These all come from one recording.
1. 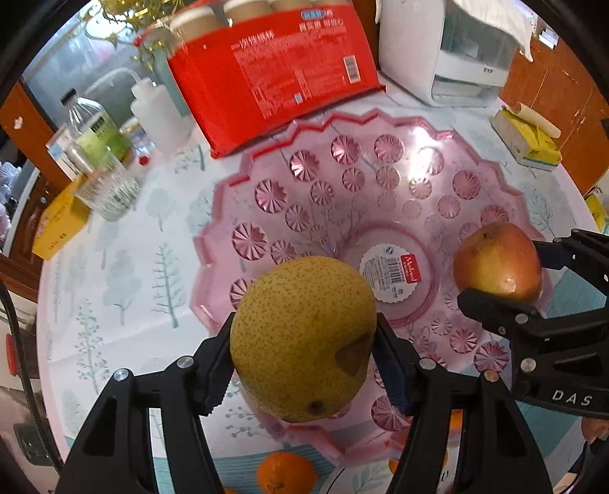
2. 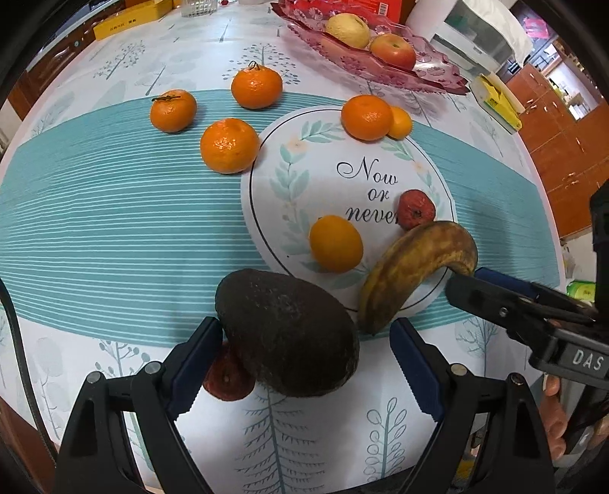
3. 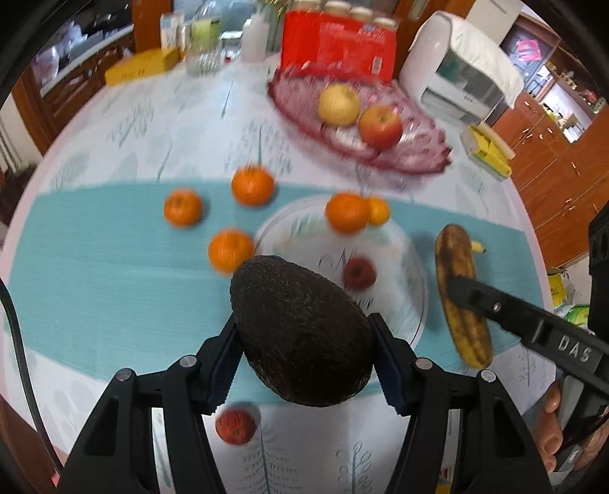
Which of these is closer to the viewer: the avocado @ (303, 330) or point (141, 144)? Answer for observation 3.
avocado @ (303, 330)
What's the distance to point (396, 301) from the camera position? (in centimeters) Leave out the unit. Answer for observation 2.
13.5
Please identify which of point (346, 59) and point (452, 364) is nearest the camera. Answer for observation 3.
point (452, 364)
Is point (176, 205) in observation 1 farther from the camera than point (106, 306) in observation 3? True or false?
True.
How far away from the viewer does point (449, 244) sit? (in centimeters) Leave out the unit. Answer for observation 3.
14.6
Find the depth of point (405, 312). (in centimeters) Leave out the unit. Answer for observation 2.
16.3
